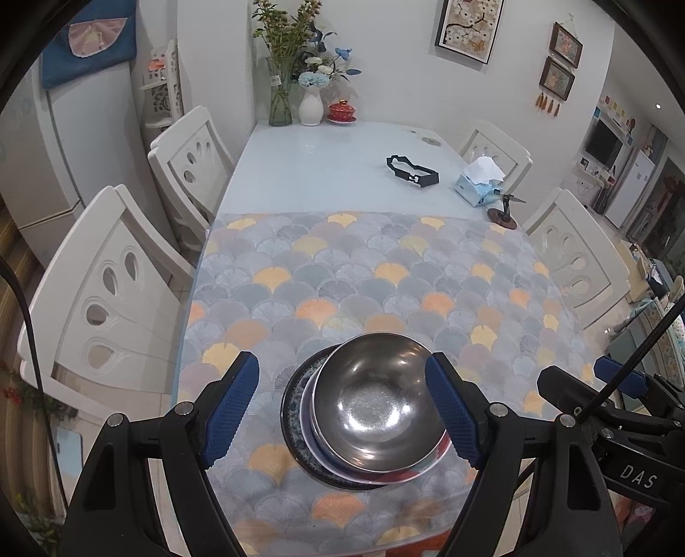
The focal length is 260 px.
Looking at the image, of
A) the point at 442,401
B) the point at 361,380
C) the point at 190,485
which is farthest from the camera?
the point at 361,380

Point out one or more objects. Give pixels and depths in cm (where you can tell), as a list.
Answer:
- counter (325,171): 64.0 cm
- reddish bowl (442,448): 19.0 cm
- dark blue-patterned plate (296,432)
- steel bowl (376,411): 23.0 cm
- fan-patterned mat (385,279): 42.1 cm

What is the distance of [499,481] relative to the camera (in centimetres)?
4.3

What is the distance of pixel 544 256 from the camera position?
580 mm

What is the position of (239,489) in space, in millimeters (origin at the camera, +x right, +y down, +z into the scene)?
(-113, 229, 214)

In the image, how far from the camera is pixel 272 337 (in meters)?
0.338

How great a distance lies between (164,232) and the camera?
45.56 inches

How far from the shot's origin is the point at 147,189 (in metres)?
0.929

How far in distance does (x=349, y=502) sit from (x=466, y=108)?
4.565ft

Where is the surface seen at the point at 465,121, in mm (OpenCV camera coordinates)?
(598, -778, 967)

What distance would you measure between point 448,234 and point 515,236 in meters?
0.216

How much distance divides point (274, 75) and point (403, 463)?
1.060 metres

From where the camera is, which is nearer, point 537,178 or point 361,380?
point 361,380

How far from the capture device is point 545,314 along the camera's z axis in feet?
1.335

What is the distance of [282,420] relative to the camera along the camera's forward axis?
9.95 inches

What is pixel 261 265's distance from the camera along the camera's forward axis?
0.411m

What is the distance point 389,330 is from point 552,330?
1.149ft

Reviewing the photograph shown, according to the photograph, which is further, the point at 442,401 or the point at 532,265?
the point at 532,265
